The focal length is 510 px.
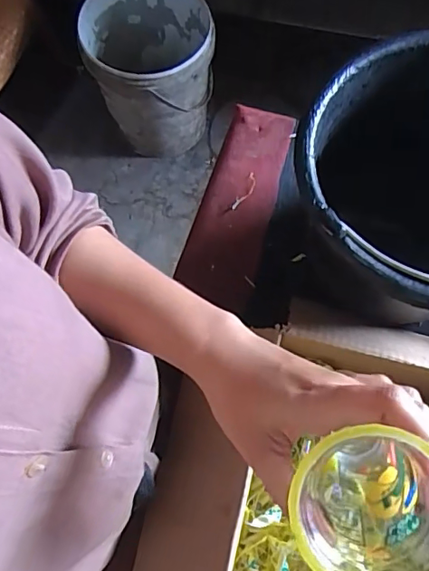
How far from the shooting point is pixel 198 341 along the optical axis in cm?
29.8

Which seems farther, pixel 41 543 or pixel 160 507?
pixel 160 507

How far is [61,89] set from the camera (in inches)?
60.28

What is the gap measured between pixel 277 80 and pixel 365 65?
3.173 ft

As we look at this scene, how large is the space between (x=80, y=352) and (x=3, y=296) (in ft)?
0.190

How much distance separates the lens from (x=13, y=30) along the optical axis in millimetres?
1213

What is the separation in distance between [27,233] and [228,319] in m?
0.137

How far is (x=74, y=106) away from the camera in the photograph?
1557 mm

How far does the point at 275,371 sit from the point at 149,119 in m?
1.099

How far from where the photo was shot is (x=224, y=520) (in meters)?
0.450

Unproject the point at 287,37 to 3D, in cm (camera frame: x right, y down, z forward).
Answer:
(19.4, -66.1, 130.7)

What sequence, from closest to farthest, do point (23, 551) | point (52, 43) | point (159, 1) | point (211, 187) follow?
point (23, 551) → point (211, 187) → point (159, 1) → point (52, 43)

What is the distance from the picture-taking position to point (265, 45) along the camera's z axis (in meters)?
1.319

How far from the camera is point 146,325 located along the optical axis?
0.319 metres

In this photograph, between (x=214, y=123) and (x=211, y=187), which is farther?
(x=214, y=123)

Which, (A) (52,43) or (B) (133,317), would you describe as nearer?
(B) (133,317)

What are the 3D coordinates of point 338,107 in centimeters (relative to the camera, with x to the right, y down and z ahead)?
(11.7, -17.0, 46.9)

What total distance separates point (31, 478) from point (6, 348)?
0.069m

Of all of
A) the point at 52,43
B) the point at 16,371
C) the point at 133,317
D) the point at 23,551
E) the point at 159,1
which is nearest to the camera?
the point at 16,371

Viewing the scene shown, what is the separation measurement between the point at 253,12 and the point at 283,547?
124.8cm

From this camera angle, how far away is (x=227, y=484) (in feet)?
1.519

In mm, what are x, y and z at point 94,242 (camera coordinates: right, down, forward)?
(-85, -32, 366)

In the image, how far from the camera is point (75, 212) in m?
0.362
